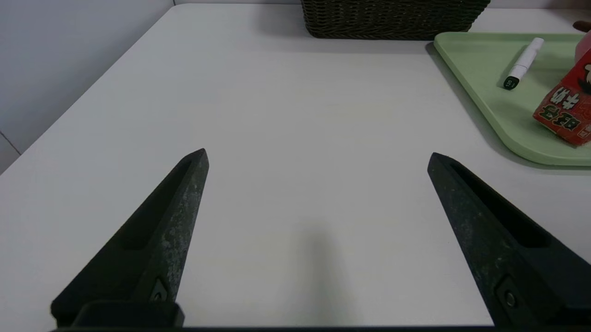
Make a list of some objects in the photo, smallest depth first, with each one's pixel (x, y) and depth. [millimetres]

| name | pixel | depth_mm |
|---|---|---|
| red snack package | [565, 110] | 256 |
| white marker | [521, 65] | 341 |
| green tray | [480, 62] | 379 |
| black wicker basket | [415, 20] | 409 |

